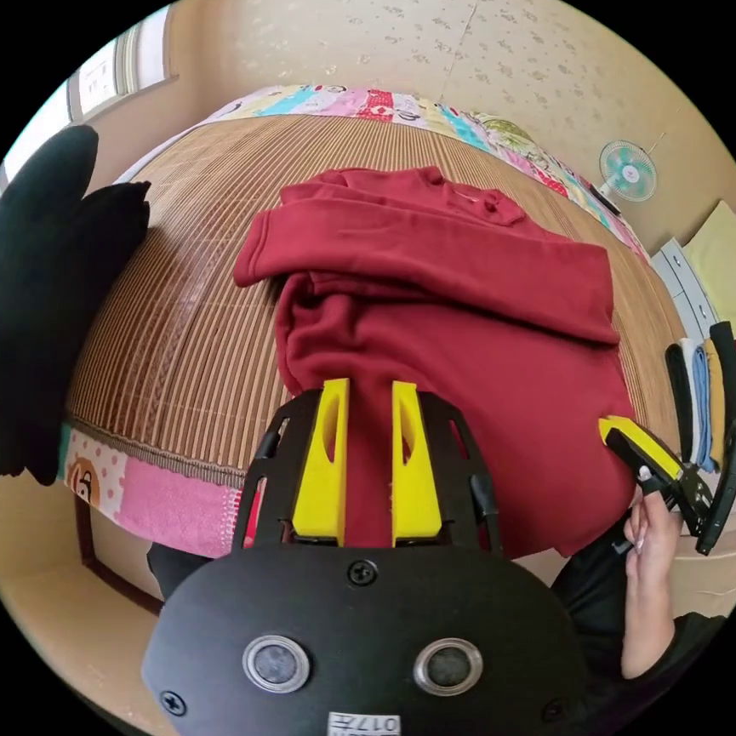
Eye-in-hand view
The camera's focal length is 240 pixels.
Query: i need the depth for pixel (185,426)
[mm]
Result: approx. 173 mm
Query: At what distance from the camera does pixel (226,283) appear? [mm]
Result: approx. 232 mm
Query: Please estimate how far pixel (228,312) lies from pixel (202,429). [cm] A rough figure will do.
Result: approx. 12 cm
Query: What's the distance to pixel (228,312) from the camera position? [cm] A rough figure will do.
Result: approx. 22 cm
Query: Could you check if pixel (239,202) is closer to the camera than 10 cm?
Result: no
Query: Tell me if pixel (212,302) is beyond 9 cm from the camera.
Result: yes
